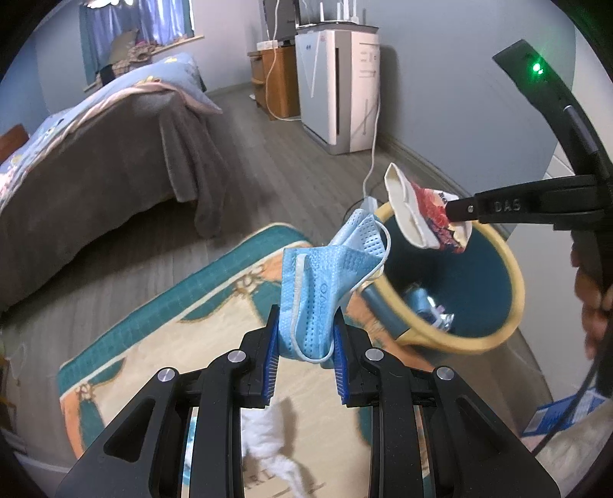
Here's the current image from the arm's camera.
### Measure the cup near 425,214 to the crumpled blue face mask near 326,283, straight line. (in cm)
About 12.5 centimetres apart.

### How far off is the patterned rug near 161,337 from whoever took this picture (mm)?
Close to 252 millimetres.

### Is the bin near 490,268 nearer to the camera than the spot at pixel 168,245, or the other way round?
That's the bin near 490,268.

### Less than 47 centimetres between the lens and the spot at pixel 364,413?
yes

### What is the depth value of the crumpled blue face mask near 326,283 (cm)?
About 10.2 centimetres.

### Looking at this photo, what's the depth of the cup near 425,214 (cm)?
Close to 17.6 centimetres.

